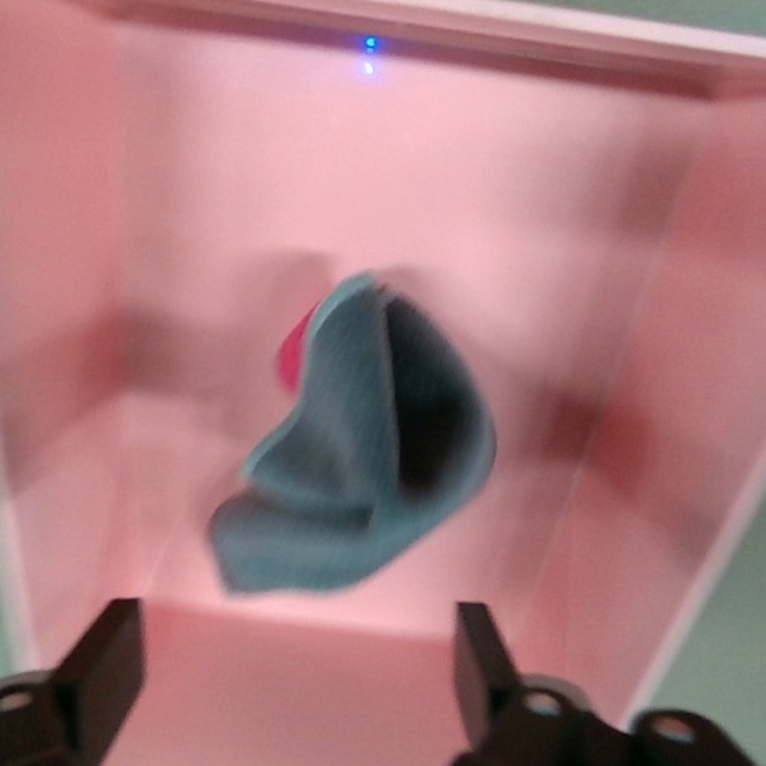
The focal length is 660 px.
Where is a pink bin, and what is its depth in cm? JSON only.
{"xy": [720, 368], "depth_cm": 21.9}
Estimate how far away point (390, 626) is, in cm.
38.2
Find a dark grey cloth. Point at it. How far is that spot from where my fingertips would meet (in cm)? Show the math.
Where the fingertips would meet: pixel (304, 628), depth ≈ 16.4 cm
Dark grey cloth: pixel (354, 445), depth ≈ 21.8 cm
Ahead = object depth − fingertip depth = 21.8 − 16.4 = 5.4 cm
Right of the fingertips ≈ 1.3 cm
Down from the fingertips ≈ -4.1 cm
Total distance = √(ahead² + right² + down²) = √(5.4² + 1.3² + (-4.1)²) = 6.9 cm
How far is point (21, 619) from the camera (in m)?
0.25
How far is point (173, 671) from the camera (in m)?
0.35
